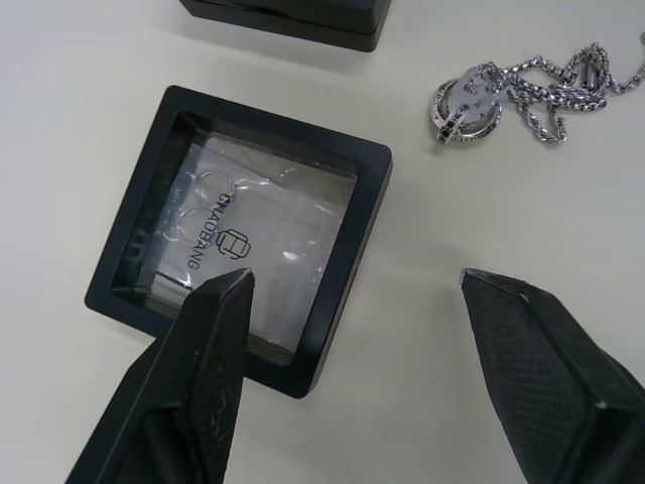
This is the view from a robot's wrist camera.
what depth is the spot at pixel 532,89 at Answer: about 4.6 inches
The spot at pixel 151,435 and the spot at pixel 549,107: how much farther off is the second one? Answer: about 2.5 inches
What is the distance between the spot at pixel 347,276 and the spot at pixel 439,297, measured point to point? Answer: about 1.2 inches
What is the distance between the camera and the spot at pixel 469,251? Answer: about 4.7 inches
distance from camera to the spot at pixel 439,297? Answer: about 4.6 inches
